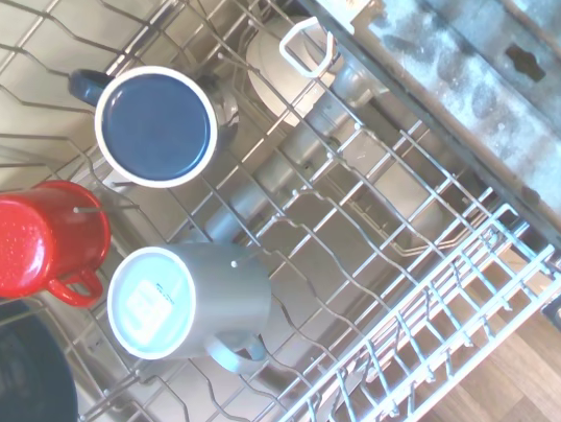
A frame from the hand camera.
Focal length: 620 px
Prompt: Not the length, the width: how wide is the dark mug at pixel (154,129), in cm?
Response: 10.1

